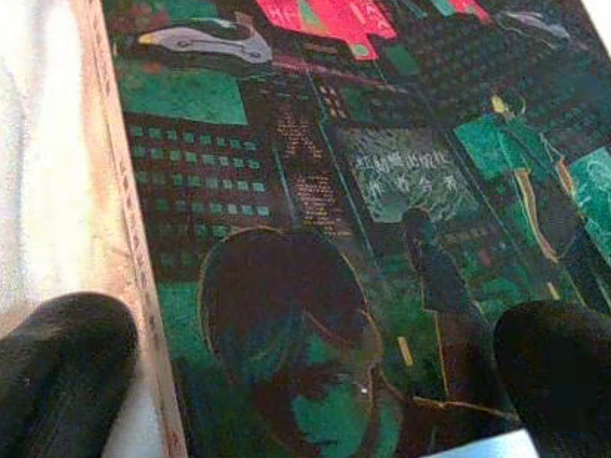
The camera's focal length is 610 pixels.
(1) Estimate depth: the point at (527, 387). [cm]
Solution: 9.5 centimeters
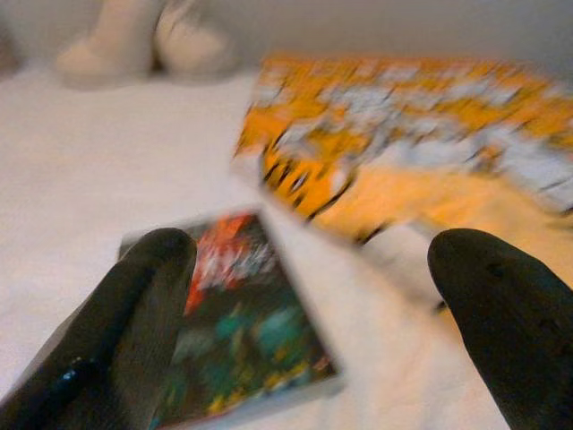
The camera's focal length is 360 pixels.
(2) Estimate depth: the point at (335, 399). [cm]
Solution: 21.7 centimeters
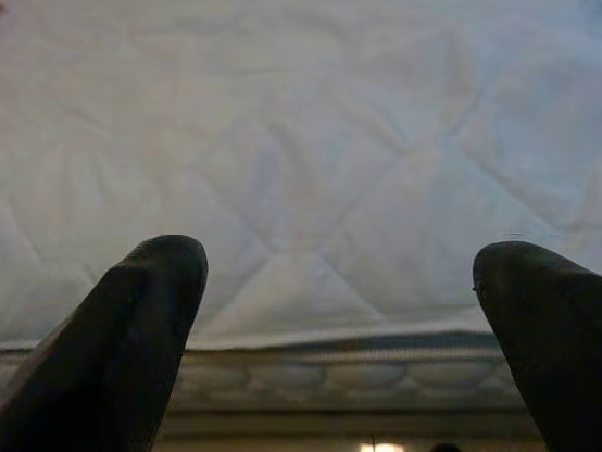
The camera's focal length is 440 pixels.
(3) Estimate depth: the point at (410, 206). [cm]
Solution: 28.0 centimeters
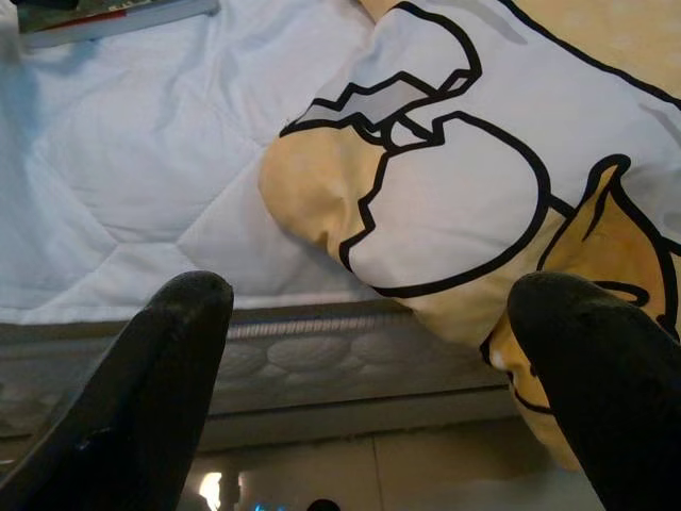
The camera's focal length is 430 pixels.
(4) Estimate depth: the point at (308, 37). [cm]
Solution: 33.1 centimeters
